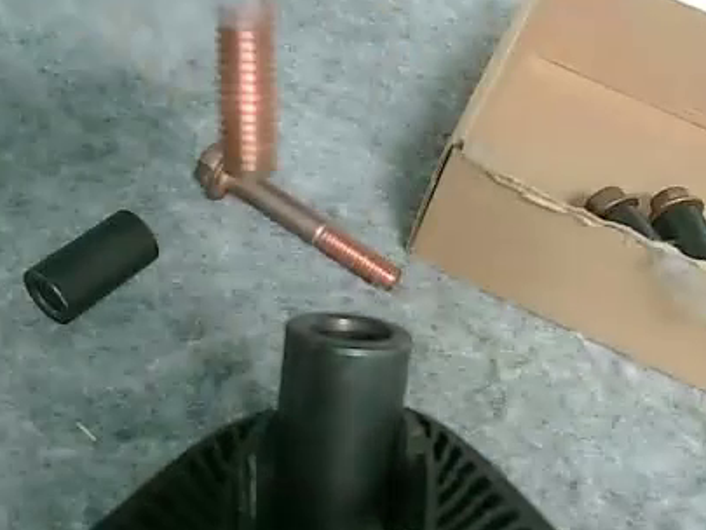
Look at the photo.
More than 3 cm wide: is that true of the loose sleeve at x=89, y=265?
no
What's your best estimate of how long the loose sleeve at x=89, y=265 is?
3.7 cm
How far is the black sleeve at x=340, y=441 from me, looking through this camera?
11.1 cm
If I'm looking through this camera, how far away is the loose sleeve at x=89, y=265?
21.6 cm
